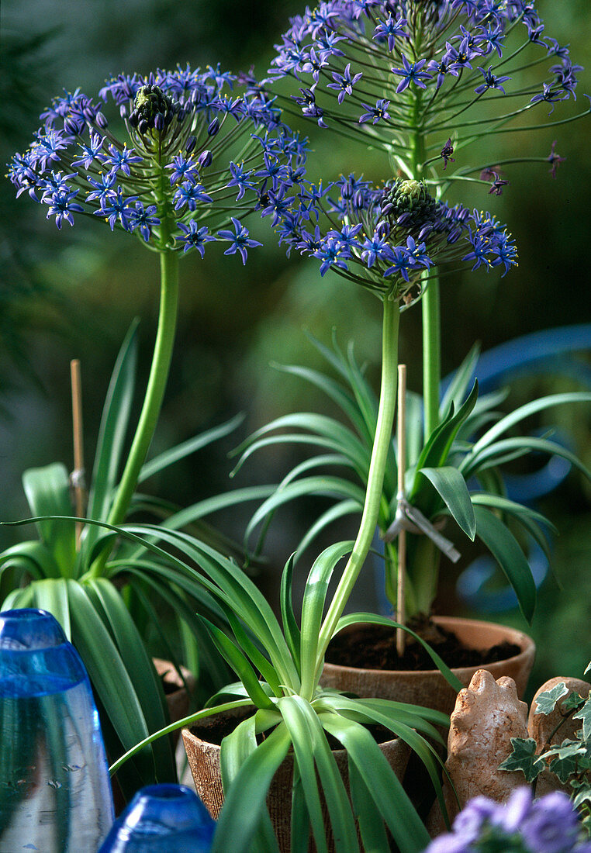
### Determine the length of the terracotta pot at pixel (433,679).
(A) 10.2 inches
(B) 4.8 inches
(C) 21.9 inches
(B)

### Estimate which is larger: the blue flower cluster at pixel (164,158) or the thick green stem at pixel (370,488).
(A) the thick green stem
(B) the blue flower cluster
(A)

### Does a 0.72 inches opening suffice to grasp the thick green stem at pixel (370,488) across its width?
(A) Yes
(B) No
(A)

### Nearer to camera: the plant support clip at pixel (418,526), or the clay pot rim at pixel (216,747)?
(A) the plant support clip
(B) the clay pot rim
(B)

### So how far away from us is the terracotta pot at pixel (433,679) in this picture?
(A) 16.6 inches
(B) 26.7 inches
(B)

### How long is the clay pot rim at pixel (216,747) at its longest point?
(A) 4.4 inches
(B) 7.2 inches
(A)

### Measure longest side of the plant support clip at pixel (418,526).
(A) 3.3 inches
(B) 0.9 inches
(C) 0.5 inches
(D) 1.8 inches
(D)

